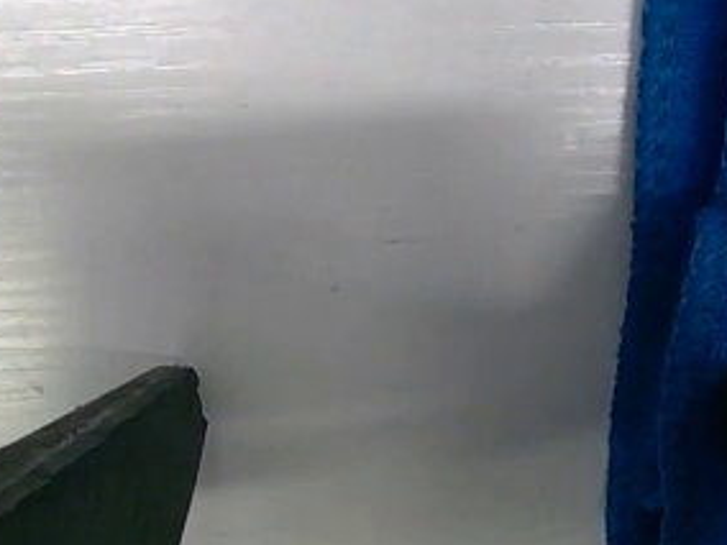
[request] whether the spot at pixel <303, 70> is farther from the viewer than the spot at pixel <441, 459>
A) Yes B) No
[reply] B)
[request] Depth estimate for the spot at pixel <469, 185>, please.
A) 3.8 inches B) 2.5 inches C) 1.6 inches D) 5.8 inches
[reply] D)
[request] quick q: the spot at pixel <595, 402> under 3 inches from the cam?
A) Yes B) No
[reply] B)
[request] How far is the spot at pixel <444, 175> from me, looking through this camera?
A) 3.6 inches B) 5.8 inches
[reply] B)
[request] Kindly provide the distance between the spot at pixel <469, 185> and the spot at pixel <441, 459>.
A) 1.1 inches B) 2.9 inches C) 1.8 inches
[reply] C)
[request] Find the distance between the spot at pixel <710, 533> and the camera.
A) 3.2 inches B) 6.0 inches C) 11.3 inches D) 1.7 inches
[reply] B)
